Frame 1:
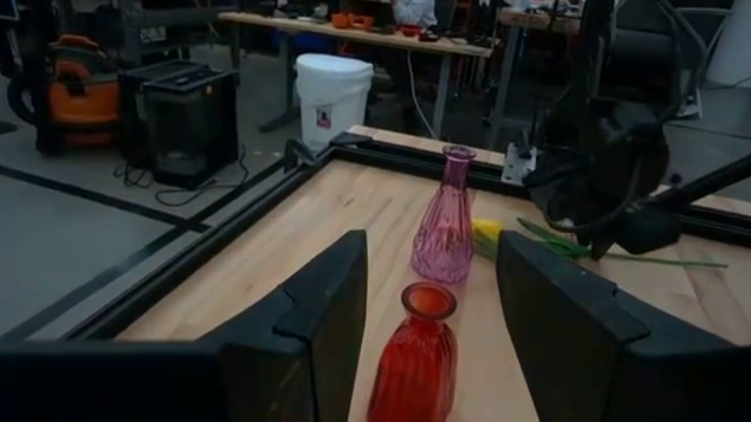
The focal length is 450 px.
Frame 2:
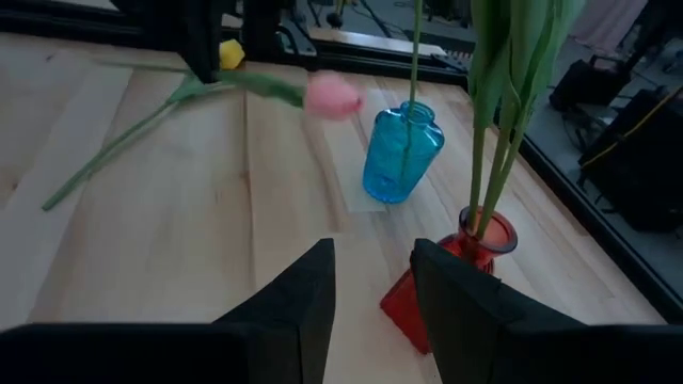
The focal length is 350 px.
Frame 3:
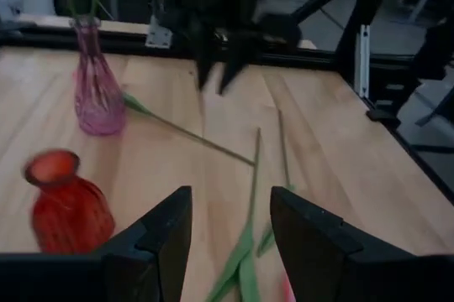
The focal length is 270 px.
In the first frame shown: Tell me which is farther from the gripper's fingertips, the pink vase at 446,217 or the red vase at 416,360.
The pink vase
